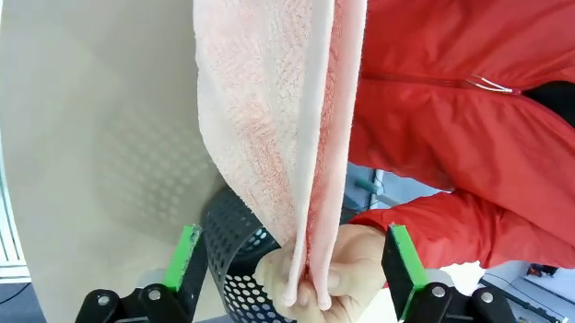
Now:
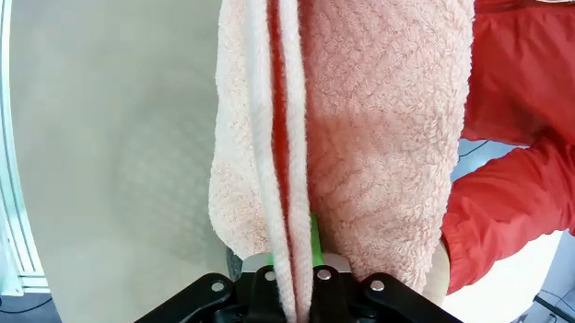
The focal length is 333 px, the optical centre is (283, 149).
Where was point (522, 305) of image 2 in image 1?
[469, 288]
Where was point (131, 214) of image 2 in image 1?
[112, 196]
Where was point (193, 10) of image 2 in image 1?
[176, 7]
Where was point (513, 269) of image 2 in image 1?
hidden
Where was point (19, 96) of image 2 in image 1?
[8, 81]
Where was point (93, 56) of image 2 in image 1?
[82, 45]
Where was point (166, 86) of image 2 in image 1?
[148, 75]
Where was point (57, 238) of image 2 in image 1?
[40, 222]
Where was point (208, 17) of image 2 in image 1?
[189, 15]
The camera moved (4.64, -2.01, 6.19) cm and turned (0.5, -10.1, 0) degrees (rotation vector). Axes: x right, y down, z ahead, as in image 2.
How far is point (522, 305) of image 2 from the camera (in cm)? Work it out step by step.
In image 1: (469, 288)
Lens distortion: too large to triangulate
Estimated depth: about 119.8 cm
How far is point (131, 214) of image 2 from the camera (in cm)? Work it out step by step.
In image 1: (112, 196)
Lens distortion: too large to triangulate
Estimated depth: about 48.1 cm
